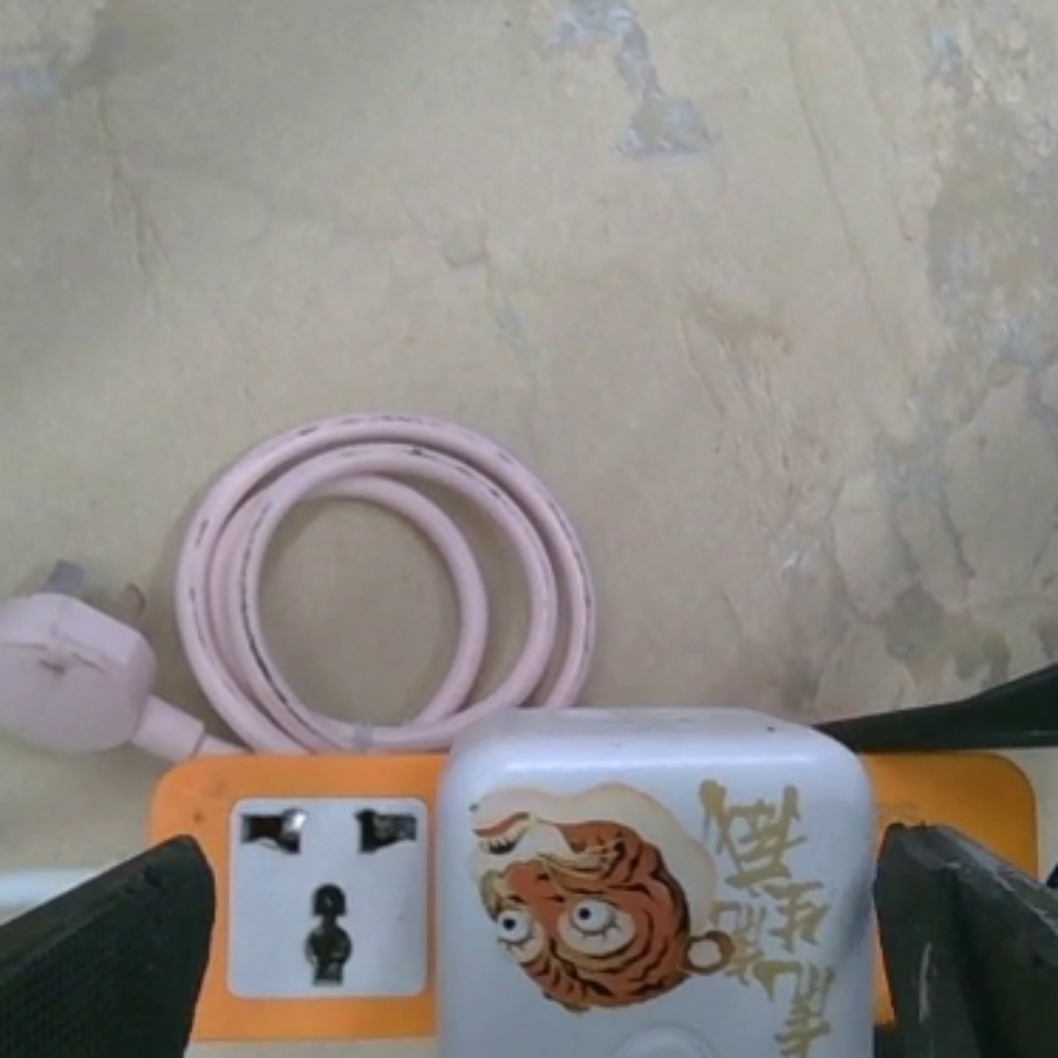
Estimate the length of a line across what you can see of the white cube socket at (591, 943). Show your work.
True size ≈ 5.3 cm
Opposite edges: (439, 943), (869, 943)
Apparent size = 869 - 439 = 430 px
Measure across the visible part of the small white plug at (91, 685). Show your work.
True size ≈ 3.5 cm
Opposite edges: (29, 743), (143, 637)
Apparent size = √((143 - 29)² + (743 - 637)²) = 156 px
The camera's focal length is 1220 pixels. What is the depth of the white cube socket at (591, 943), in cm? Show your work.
Depth = focal length × true size / apparent size = 1220 × 5.3 / 430 = 15.0 cm
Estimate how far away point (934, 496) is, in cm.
37.9
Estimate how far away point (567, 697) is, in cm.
31.0
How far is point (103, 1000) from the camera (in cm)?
10.8
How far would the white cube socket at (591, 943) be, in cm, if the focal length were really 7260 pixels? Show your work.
Depth = focal length × true size / apparent size = 7260 × 5.3 / 430 = 89.5 cm
